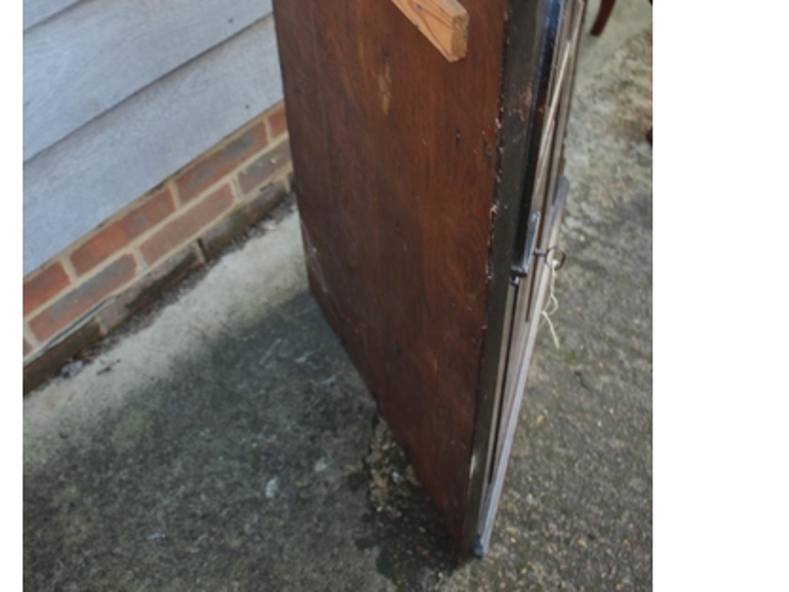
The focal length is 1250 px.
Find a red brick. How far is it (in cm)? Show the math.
Position in the image: (82, 299)
Edges: (36, 333), (133, 261)
Apparent size = sqrt((133 - 36)^2 + (333 - 261)^2) = 121 px
Physical size ≈ 19.6 cm
Distance from the camera = focal length * physical size / apparent size = 1250 * 19.6 / 121 = 202.5 cm
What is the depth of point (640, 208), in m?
2.270
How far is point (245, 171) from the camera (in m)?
2.187
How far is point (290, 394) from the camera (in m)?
2.004
